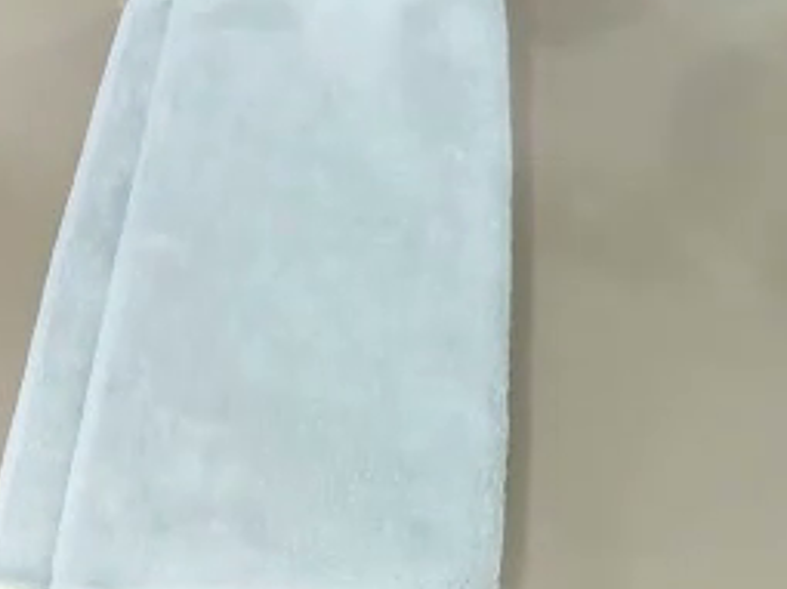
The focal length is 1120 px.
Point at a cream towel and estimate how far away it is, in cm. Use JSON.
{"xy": [282, 325], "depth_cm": 43.0}
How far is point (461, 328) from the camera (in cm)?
42.6
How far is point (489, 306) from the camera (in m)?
0.43
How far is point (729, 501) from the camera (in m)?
0.39
